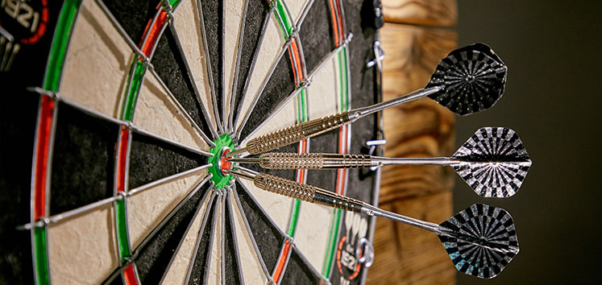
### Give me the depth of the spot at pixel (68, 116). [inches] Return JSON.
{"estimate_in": 7.4}

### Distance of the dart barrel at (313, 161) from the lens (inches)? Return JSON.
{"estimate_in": 9.0}

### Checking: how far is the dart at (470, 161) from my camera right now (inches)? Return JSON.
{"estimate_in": 9.4}

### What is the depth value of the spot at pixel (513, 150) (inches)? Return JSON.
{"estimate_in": 9.3}

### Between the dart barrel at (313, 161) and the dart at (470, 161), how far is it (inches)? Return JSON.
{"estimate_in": 2.7}

